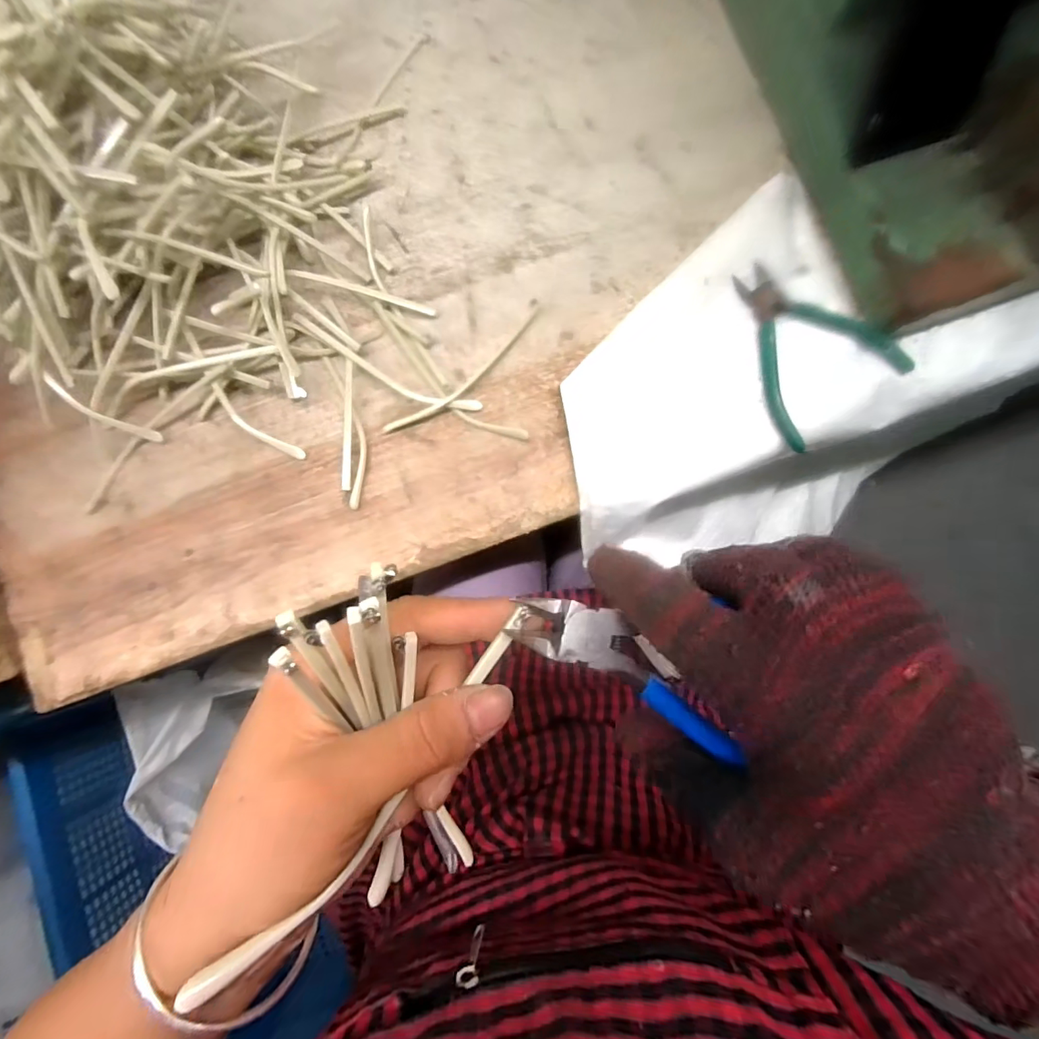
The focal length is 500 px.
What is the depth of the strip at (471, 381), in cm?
33.7
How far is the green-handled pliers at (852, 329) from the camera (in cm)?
33.9
